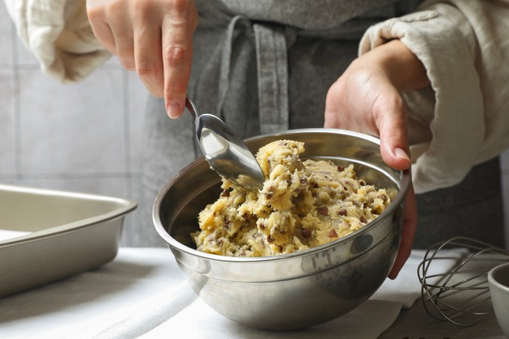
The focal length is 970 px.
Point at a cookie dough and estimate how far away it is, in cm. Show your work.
Pixel: (288, 206)
Edge pixels: (191, 234), (382, 188)
Apparent size = sqrt((382 - 191)^2 + (234 - 188)^2) = 196 px
Actual size: about 14.2 cm
Distance from the camera = focal length * actual size / apparent size = 970 * 14.2 / 196 = 70.3 cm
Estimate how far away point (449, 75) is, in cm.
82.5
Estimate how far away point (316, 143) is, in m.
0.77
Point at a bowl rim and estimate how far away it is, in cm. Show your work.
Pixel: (283, 256)
Edge pixels: (157, 230), (409, 176)
Apparent size = sqrt((409 - 157)^2 + (230 - 176)^2) = 258 px
Actual size: about 17.5 cm
Distance from the camera = focal length * actual size / apparent size = 970 * 17.5 / 258 = 65.8 cm
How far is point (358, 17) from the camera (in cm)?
95.0
